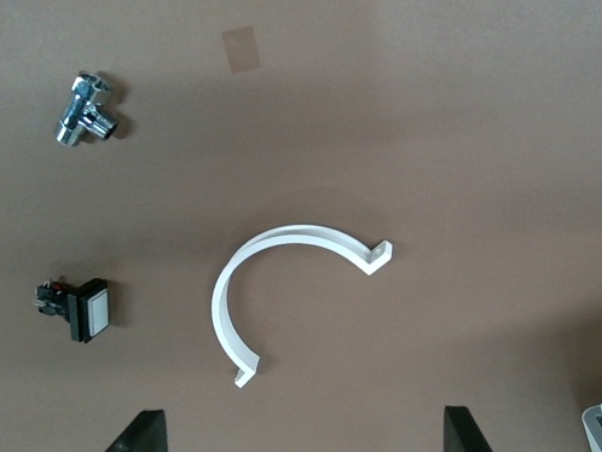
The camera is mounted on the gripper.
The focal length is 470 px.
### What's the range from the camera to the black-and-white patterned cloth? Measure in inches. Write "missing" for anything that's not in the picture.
missing

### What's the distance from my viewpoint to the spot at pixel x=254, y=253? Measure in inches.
The spot at pixel x=254, y=253 is at a depth of 16.5 inches.

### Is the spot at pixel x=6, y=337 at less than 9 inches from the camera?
no

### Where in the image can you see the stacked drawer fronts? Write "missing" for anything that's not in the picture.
missing

